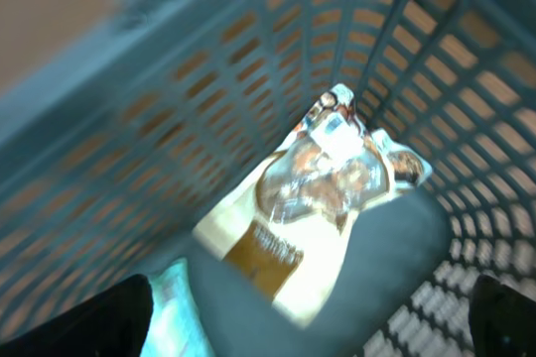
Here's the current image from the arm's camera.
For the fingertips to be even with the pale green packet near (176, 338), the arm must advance 14.3 cm.
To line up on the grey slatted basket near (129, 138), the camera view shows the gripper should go up.
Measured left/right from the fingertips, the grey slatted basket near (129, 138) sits 9.9 cm left.
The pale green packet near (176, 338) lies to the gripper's left.
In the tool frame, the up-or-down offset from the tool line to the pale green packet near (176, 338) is 20.7 cm down.
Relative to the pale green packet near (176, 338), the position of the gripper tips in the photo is higher.
